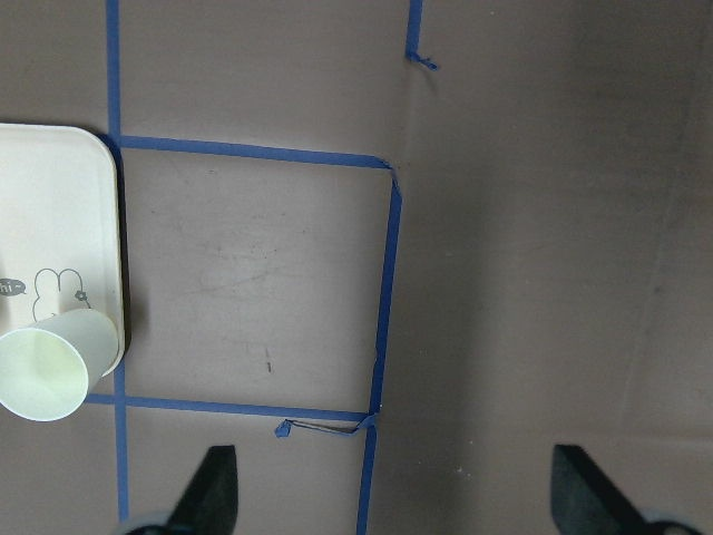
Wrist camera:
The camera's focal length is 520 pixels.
Quick one: is the white cup at column 56, row 359 leftward of the tool tip? Answer yes or no.
yes
Forward distance along the gripper's pointing direction, fingertips to the white cup at column 56, row 359?
In the gripper's forward direction, the gap from the tips to the white cup at column 56, row 359 measures 0.287 m.
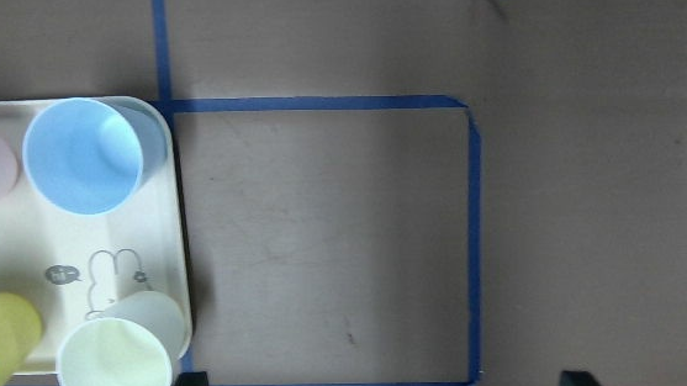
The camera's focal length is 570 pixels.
Quick one: is the white cup at column 117, row 359 leftward of the tool tip? Answer yes or no.
yes
Forward distance along the gripper's pointing direction, fingertips to the tray at column 74, row 264?
In the gripper's forward direction, the gap from the tips to the tray at column 74, row 264 measures 0.299 m.
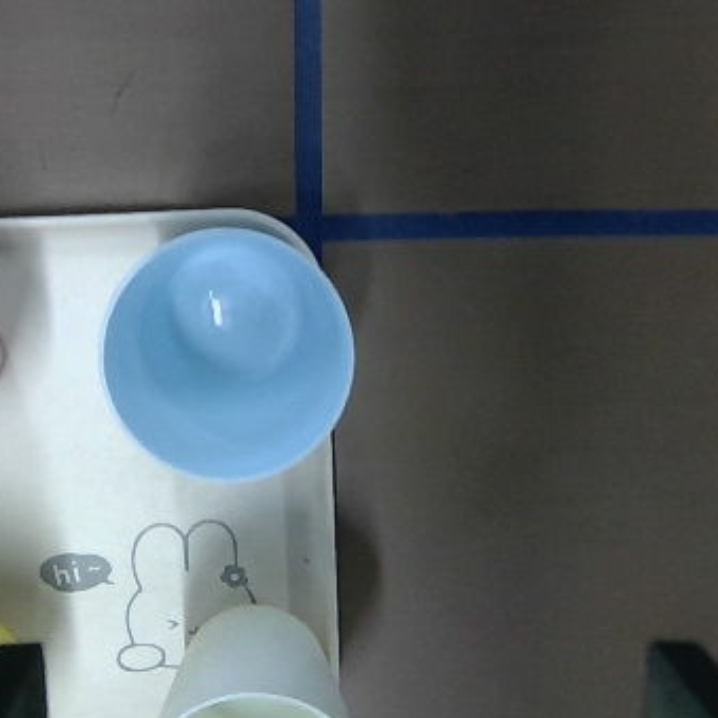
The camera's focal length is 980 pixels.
Quick one: is the blue cup at column 227, row 335 leftward of the tool tip? Answer yes or no.
yes
Forward distance along the gripper's pointing direction, fingertips to the tray at column 68, row 536?
In the gripper's forward direction, the gap from the tips to the tray at column 68, row 536 measures 0.224 m.
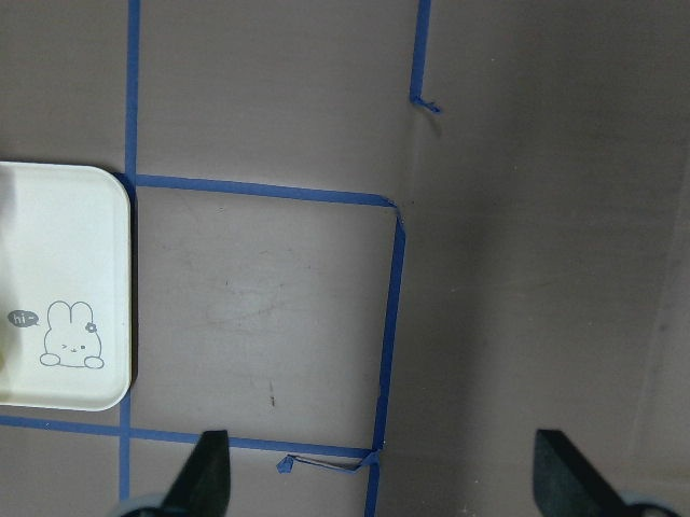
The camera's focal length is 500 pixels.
Quick one: is the grey speech bubble at column 19, row 318 leftward of the tool tip? Answer yes or no.
yes
Forward distance along the gripper's pointing direction, fingertips to the grey speech bubble at column 19, row 318?
In the gripper's forward direction, the gap from the tips to the grey speech bubble at column 19, row 318 measures 0.292 m.
